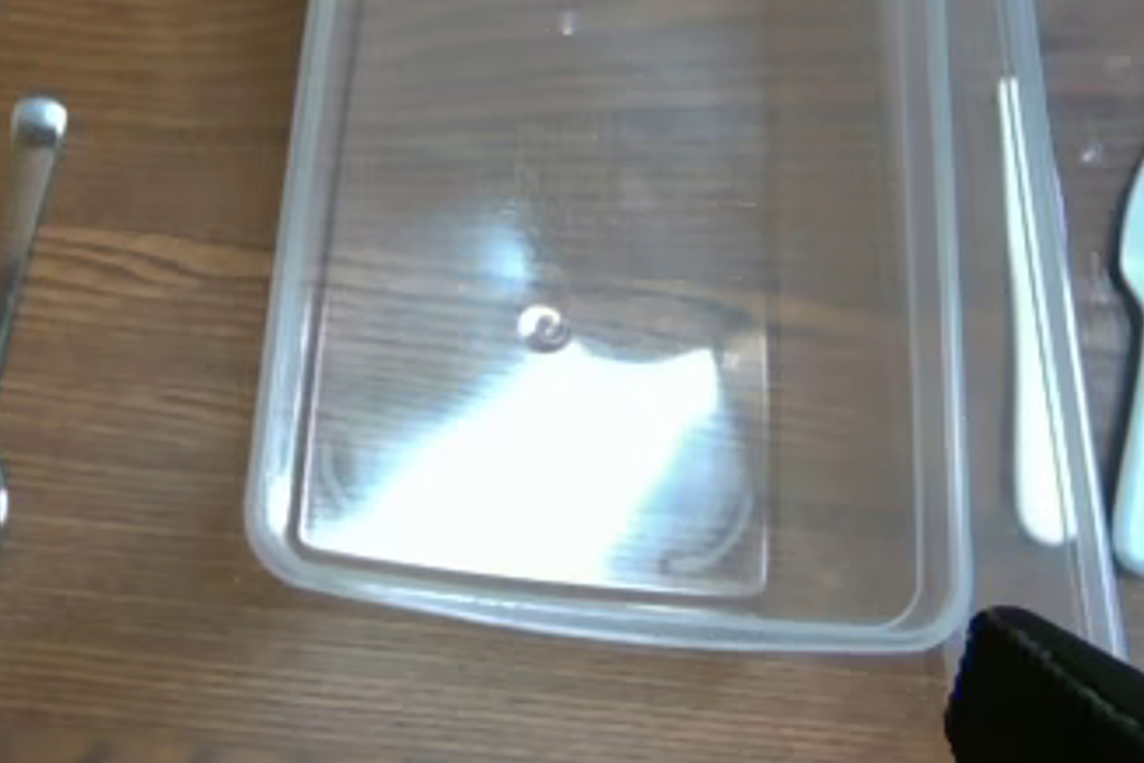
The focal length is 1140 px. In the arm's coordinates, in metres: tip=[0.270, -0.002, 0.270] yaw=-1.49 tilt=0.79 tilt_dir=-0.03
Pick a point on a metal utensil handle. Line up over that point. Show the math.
Metal utensil handle: pixel (40, 117)
Spot straight below the gripper: (302, 633)
Gap right in the picture ≈ -0.099 m
Gap up in the picture ≈ 0.172 m
Picture right, in the arm's axes = (cos(yaw), sin(yaw)) = (cos(-1.49), sin(-1.49)) = (0.081, -0.997)
Picture up, in the arm's axes = (-sin(yaw), cos(yaw)) = (0.997, 0.081)
Move = gap right · picture right + gap up · picture up = -0.099 · (0.081, -0.997) + 0.172 · (0.997, 0.081) = (0.163, 0.113) m
New position = tip + move = (0.270, -0.002) + (0.163, 0.113) = (0.433, 0.111) m
Length of the move = √(0.163² + 0.113²) = 0.198 m
Lined up to begin with (within 0.02 m)? 0.198 ≥ 0.02, so no
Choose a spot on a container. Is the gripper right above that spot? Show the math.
Container: pixel (606, 432)
Spot straight below the gripper: (302, 633)
Gap right in the picture ≈ 0.101 m
Gap up in the picture ≈ 0.066 m
Picture right, in the arm's axes = (cos(yaw), sin(yaw)) = (cos(-1.49), sin(-1.49)) = (0.081, -0.997)
Picture up, in the arm's axes = (-sin(yaw), cos(yaw)) = (0.997, 0.081)
Move = gap right · picture right + gap up · picture up = 0.101 · (0.081, -0.997) + 0.066 · (0.997, 0.081) = (0.074, -0.095) m
New position = tip + move = (0.270, -0.002) + (0.074, -0.095) = (0.344, -0.097) m
Length of the move = √(0.074² + (-0.095)²) = 0.120 m
Lined up (within 0.02 m)? 0.120 ≥ 0.02, so no
